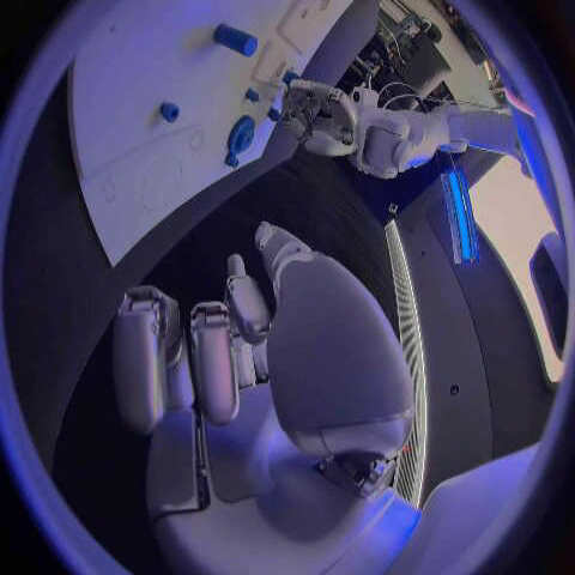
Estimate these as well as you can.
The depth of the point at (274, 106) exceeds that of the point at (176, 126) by 13.8 centimeters.
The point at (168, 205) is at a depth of 18.4 centimeters.
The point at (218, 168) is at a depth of 24.7 centimeters.
